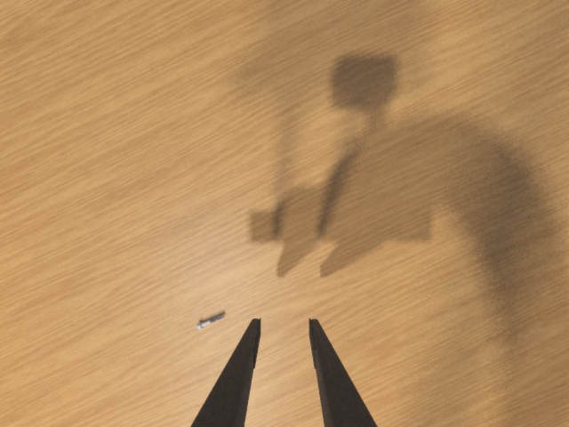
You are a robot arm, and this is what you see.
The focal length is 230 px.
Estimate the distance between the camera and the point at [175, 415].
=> 195 millimeters
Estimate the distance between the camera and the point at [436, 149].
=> 179 millimeters
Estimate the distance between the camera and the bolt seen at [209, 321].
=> 184 millimeters
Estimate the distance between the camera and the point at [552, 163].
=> 181 millimeters
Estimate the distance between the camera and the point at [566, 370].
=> 198 millimeters
